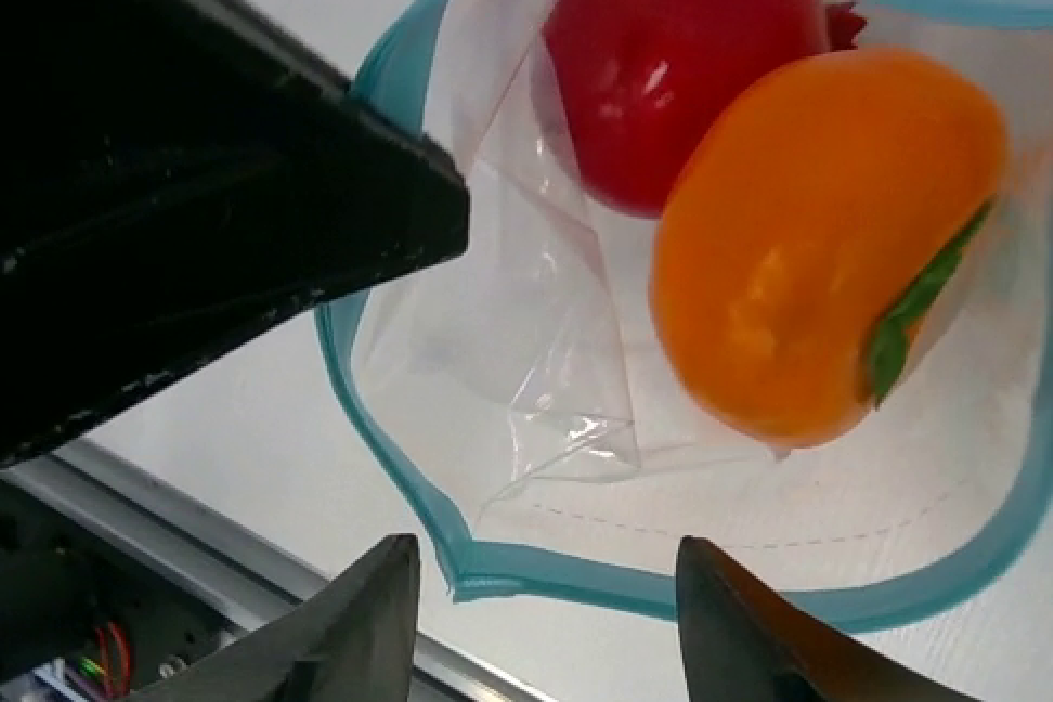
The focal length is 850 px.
(1) If you widened the canvas to add room next to the red fruit seen at (655,46) on the side away from the orange fruit seen at (822,211), which edge would you extend, right or left?
a) right b) left
Solution: b
(2) If the red fruit seen at (655,46) stays put and the orange fruit seen at (822,211) is nudged sideways toward it, is the orange fruit seen at (822,211) nudged left or right?
a) right b) left
Solution: b
(3) Going from the top of the image toward the bottom, which do you get to later: the red fruit seen at (655,46) or the orange fruit seen at (822,211)?
a) the orange fruit b) the red fruit
Solution: a
